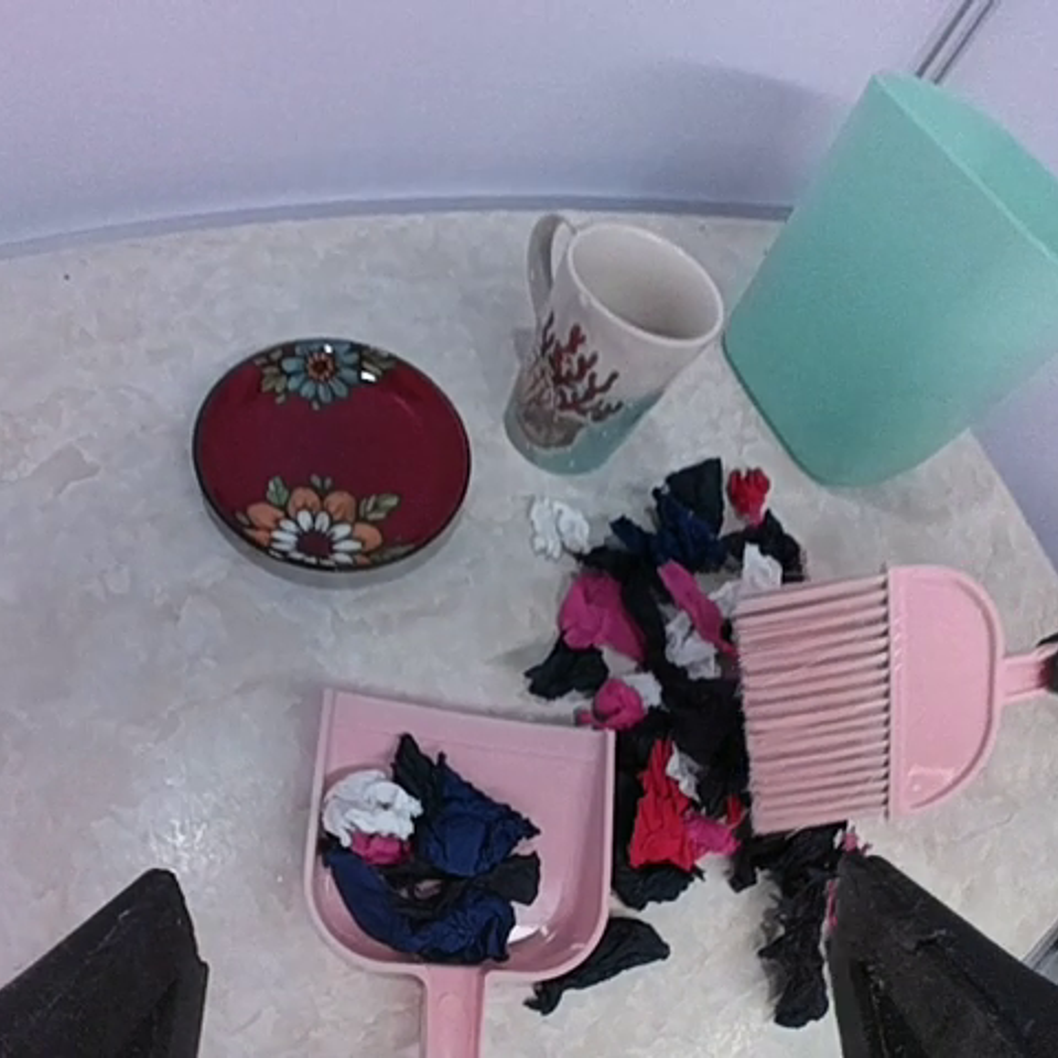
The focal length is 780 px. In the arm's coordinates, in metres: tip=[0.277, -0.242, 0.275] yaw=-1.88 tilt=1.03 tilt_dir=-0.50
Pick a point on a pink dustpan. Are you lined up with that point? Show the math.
Pink dustpan: pixel (554, 772)
Spot straight below the gripper: (342, 941)
Error right in the picture: about 0.101 m
Error up in the picture: about 0.086 m
Picture right, in the arm's axes = (cos(yaw), sin(yaw)) = (cos(-1.88), sin(-1.88)) = (-0.304, -0.953)
Picture up, in the arm's axes = (-sin(yaw), cos(yaw)) = (0.953, -0.304)
Move = error right * picture right + error up * picture up = 0.101 * (-0.304, -0.953) + 0.086 * (0.953, -0.304) = (0.051, -0.122) m
Target = tip + move = (0.277, -0.242) + (0.051, -0.122) = (0.328, -0.364) m
Distance to move = sqrt(0.051^2 + (-0.122)^2) = 0.132 m
Lined up (within 0.02 m)? 0.132 >= 0.02, so no
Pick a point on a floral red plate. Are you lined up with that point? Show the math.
Floral red plate: pixel (333, 461)
Spot straight below the gripper: (342, 941)
Error right in the picture: about -0.020 m
Error up in the picture: about 0.258 m
Picture right, in the arm's axes = (cos(yaw), sin(yaw)) = (cos(-1.88), sin(-1.88)) = (-0.304, -0.953)
Picture up, in the arm's axes = (-sin(yaw), cos(yaw)) = (0.953, -0.304)
Move = error right * picture right + error up * picture up = -0.020 * (-0.304, -0.953) + 0.258 * (0.953, -0.304) = (0.252, -0.059) m
Target = tip + move = (0.277, -0.242) + (0.252, -0.059) = (0.529, -0.301) m
Distance to move = sqrt(0.252^2 + (-0.059)^2) = 0.259 m
Lined up (within 0.02 m)? 0.259 >= 0.02, so no
